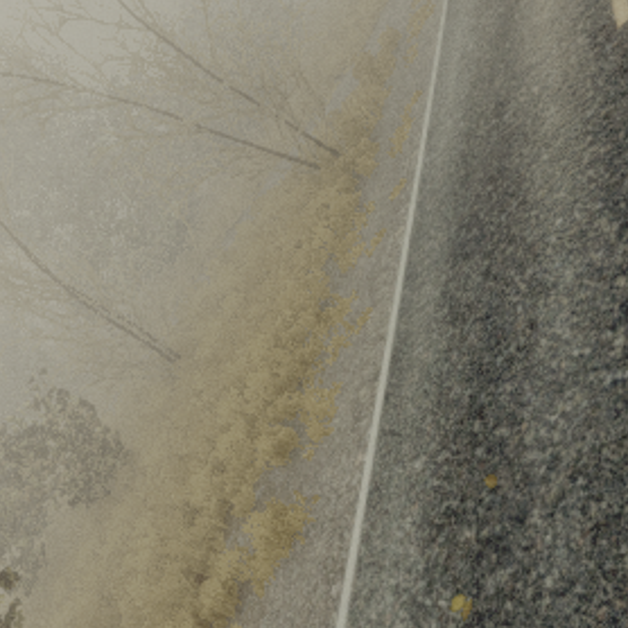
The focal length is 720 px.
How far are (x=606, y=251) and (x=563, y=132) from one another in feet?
7.11

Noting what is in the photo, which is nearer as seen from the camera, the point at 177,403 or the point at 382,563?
the point at 382,563

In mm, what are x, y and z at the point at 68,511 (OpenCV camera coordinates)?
(-7456, 5869, 21502)

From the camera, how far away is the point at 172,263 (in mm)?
29121

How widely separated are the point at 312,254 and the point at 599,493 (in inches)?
354

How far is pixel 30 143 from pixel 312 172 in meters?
15.0

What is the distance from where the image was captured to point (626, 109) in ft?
23.4

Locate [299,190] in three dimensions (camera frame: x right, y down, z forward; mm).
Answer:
(-428, -2912, 16730)

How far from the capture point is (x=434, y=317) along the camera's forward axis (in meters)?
8.31

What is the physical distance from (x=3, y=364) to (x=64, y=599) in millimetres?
17714

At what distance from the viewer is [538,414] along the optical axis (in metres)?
5.96

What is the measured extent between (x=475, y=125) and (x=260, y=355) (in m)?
4.98

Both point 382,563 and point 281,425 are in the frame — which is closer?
point 382,563

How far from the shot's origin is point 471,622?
5.46 m

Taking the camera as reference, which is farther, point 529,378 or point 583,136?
point 583,136

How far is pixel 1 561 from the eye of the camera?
17896mm

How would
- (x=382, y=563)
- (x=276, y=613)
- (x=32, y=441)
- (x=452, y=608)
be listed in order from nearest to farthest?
(x=452, y=608) < (x=382, y=563) < (x=276, y=613) < (x=32, y=441)

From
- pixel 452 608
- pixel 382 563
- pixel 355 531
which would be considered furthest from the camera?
pixel 355 531

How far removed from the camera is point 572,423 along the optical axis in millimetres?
5610

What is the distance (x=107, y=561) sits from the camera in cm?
1514

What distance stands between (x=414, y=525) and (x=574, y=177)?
3529mm

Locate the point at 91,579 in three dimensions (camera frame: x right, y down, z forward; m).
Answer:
(-4.35, 5.03, 13.95)

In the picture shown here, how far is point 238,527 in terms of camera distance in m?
10.4
